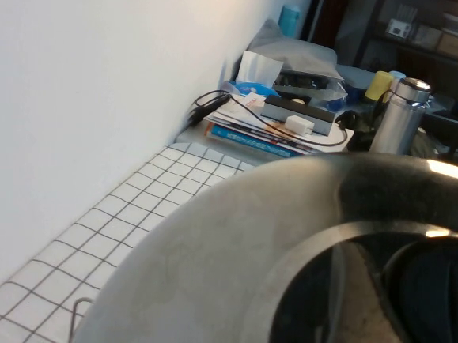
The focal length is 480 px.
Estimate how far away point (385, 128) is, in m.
1.508
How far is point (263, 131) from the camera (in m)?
1.356
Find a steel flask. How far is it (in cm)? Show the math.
Position in the image: (399, 118)
Endpoints: (384, 111), (418, 124)
Apparent size = √((418 - 384)² + (124 - 111)²) = 36 px
Actual size ≈ 10.9 cm
Distance from the camera = focal length · actual size / apparent size = 480 · 10.9 / 36 = 145.3 cm
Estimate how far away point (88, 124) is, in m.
0.755
